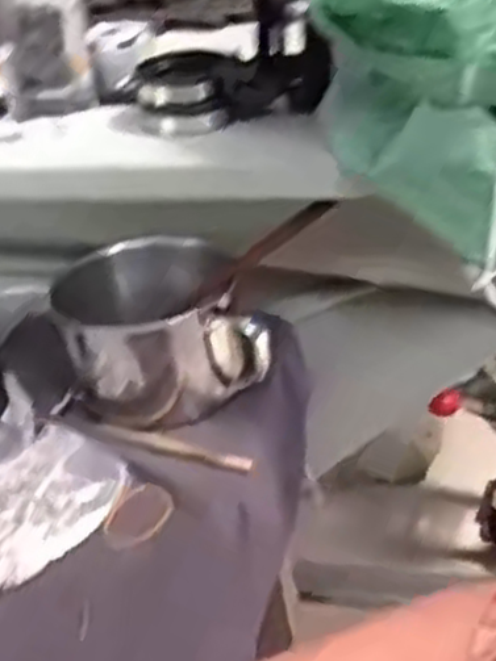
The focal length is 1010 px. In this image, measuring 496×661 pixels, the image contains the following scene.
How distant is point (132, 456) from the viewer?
2.203 ft

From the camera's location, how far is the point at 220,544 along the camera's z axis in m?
0.638

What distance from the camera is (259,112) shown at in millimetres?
706

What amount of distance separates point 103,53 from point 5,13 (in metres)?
0.117

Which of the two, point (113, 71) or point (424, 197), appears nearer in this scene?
point (424, 197)

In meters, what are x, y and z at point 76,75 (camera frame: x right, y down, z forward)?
(-0.129, -0.192, 0.755)

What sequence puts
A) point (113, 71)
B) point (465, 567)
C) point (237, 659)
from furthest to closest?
point (465, 567) > point (113, 71) > point (237, 659)

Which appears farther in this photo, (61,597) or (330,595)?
(330,595)

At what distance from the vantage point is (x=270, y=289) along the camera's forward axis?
2.815 feet

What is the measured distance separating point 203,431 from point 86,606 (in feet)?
0.544

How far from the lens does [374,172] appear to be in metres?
0.600

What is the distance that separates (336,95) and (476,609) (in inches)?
15.27

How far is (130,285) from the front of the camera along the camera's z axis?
2.588ft

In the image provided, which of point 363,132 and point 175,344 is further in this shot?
point 175,344

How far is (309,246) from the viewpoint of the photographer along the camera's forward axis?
2.583 feet

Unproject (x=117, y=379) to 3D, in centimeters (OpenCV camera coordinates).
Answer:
(-9.4, 3.5, 73.4)

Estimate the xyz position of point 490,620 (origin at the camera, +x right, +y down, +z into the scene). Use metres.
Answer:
(0.083, 0.100, 0.352)

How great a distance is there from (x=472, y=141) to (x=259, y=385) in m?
0.255

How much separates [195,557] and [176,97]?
310 millimetres

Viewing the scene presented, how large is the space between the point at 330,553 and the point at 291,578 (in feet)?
0.763

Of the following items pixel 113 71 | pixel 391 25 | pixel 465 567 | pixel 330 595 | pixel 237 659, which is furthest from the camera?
pixel 465 567

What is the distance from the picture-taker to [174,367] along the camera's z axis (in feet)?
2.363

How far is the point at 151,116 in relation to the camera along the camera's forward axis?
0.708 metres
